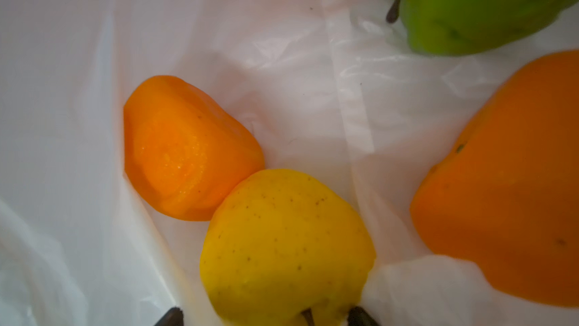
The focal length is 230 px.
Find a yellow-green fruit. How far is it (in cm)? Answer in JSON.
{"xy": [287, 253], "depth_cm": 8.0}
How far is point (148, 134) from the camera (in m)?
0.106
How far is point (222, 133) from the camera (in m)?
0.104
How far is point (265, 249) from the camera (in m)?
0.081
